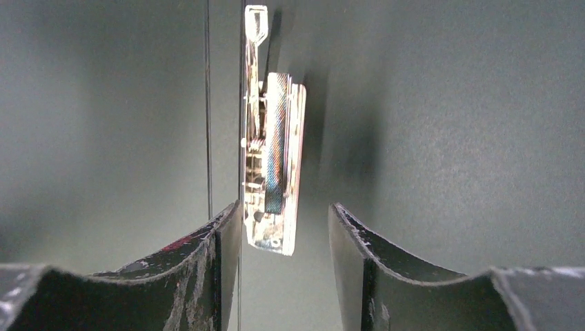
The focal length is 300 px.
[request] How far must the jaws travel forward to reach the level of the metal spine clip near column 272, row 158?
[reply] ~0.9 inches
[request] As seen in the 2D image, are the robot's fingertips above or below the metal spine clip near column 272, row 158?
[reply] below
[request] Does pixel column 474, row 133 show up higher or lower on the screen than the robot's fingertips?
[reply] higher
